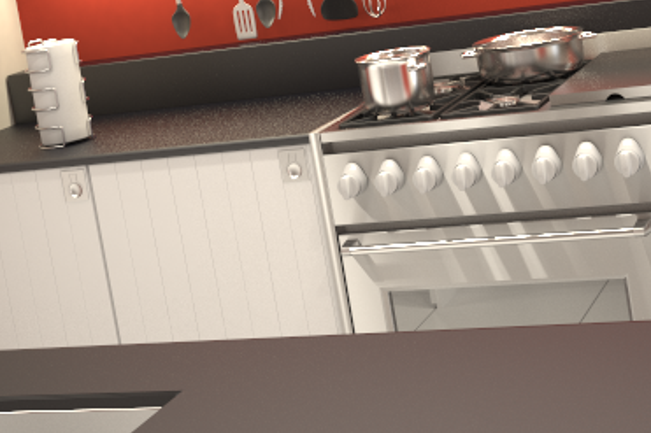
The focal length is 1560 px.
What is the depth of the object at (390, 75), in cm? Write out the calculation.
Edges: (359, 78), (433, 78)
Real size ≈ 19.2 cm
Apparent size = 433 - 359 = 74 px
Distance = focal length × real size / apparent size = 1560 × 19.2 / 74 = 404.8 cm
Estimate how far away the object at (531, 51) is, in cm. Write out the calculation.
Edges: (473, 56), (592, 36)
Real size ≈ 33.0 cm
Apparent size = √((592 - 473)² + (56 - 36)²) = 121 px
Distance = focal length × real size / apparent size = 1560 × 33.0 / 121 = 425.5 cm
